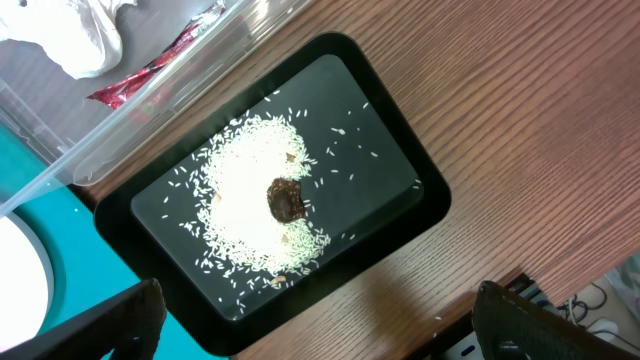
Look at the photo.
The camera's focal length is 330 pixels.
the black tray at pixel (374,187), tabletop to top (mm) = 31
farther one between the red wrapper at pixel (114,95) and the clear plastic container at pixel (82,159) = red wrapper
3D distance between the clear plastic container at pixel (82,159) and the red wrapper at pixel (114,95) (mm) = 71
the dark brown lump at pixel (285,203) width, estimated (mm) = 31
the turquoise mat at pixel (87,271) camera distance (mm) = 326
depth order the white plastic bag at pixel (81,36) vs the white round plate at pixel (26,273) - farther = white round plate
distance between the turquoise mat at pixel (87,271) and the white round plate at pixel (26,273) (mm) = 55
